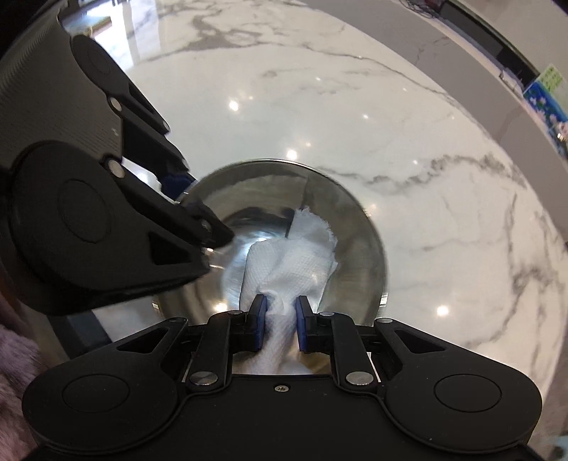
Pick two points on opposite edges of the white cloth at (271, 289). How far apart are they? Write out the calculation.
Physical size ≈ 4.4 cm
Edge pixels: (242, 285), (320, 298)
Size in pixels = √((320 − 242)² + (298 − 285)²) = 79 px
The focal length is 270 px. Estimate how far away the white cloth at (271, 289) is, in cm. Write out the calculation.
Depth = focal length × physical size ÷ size in pixels = 270 × 4.4 ÷ 79 = 15.0 cm
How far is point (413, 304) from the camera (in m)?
0.21
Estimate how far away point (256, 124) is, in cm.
25.0
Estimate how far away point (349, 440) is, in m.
0.04
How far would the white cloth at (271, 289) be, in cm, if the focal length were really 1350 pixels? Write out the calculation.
Depth = focal length × physical size ÷ size in pixels = 1350 × 4.4 ÷ 79 = 75.2 cm
